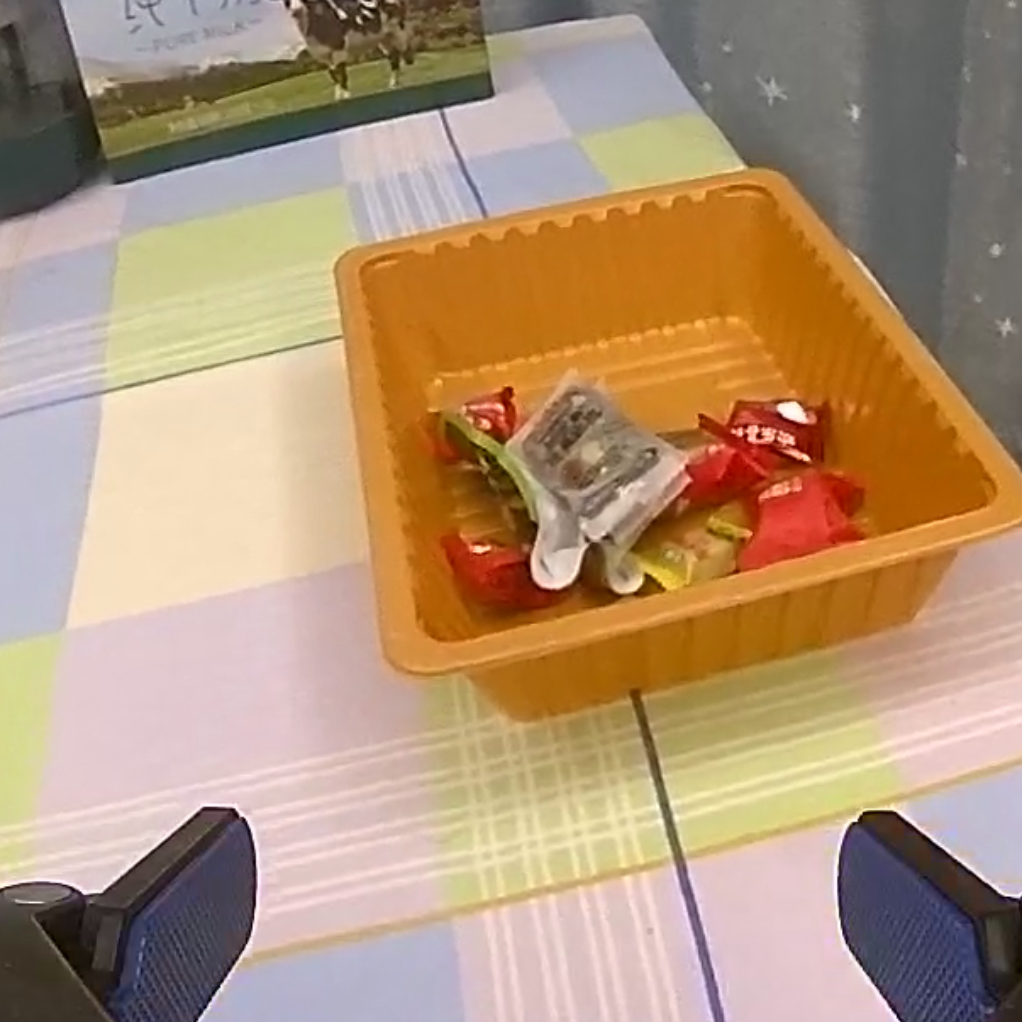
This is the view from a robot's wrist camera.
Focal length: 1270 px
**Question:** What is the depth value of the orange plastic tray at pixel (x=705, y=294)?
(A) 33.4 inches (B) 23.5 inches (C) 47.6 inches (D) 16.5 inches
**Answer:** B

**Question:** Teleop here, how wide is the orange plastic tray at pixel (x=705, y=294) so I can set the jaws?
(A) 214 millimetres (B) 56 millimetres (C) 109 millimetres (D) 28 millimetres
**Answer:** A

